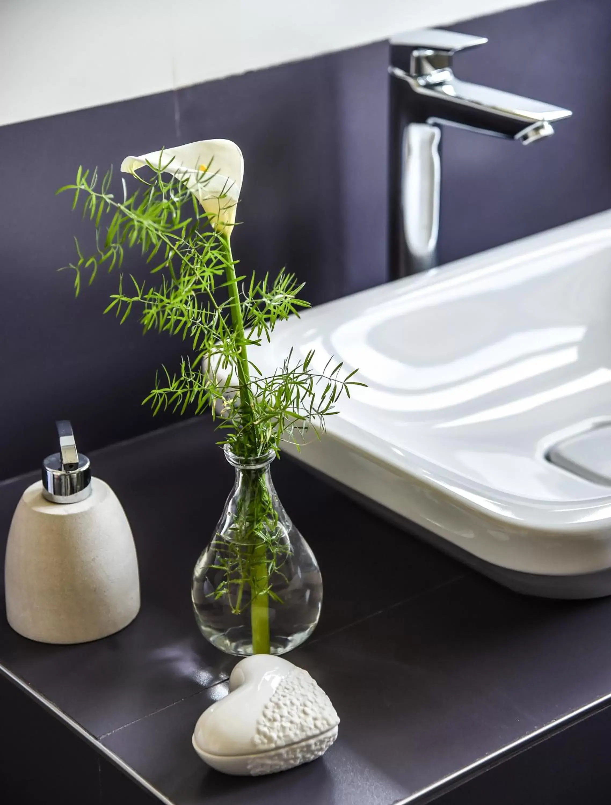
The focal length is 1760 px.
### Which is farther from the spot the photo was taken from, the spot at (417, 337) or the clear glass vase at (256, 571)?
The spot at (417, 337) is farther.

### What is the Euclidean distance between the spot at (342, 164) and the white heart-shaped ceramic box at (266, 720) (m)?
~0.61 m

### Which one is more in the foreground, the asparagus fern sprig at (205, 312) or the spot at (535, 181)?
It's the asparagus fern sprig at (205, 312).

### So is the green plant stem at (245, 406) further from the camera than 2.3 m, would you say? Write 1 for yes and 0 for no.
0

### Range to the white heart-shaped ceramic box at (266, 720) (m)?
About 1.08 m from the camera.

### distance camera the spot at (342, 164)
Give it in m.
I'd say 1.54 m.

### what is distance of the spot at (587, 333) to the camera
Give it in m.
1.54 m.

